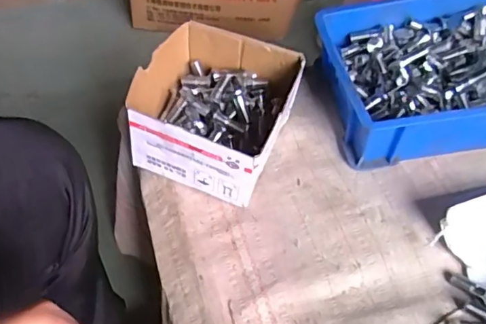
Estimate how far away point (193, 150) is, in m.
0.469
